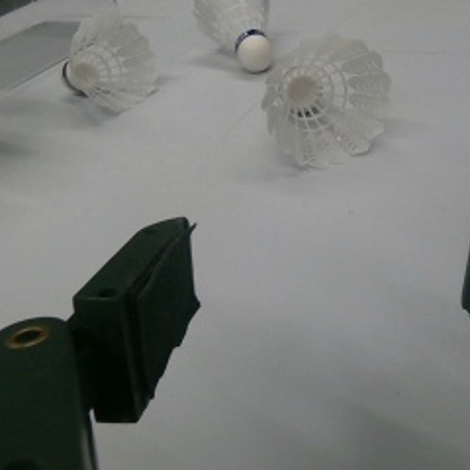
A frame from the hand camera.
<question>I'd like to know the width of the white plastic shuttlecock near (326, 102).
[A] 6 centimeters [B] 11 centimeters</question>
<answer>A</answer>
